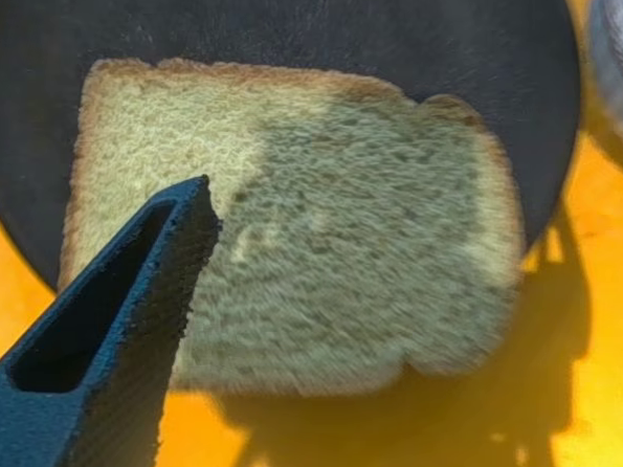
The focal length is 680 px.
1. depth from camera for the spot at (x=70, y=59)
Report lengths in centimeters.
23.3cm.
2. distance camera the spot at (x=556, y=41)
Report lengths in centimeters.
22.3cm.
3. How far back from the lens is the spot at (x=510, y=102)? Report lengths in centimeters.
22.4cm.
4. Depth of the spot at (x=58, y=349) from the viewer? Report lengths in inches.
3.5in.
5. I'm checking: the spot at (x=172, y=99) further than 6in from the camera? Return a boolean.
True
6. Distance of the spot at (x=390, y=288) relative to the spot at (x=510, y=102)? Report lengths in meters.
0.080m.
